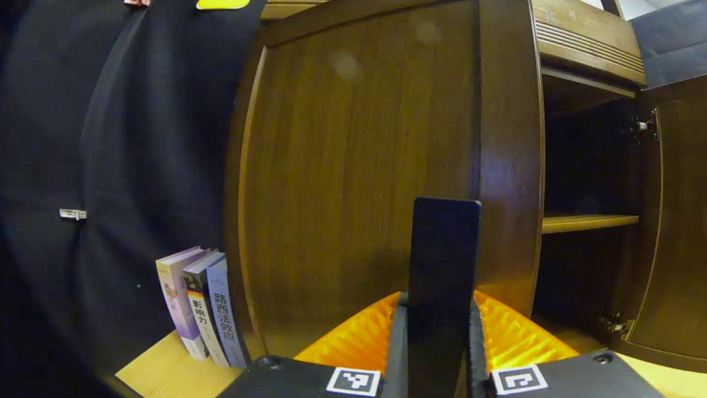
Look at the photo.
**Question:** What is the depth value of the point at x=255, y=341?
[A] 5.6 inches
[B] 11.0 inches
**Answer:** B

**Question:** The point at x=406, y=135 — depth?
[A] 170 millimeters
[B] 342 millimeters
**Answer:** A

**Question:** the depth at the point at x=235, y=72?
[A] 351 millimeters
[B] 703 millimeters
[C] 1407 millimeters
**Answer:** B

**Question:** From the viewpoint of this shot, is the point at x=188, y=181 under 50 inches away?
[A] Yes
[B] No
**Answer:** A

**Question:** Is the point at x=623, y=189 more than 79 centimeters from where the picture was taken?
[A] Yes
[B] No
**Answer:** B

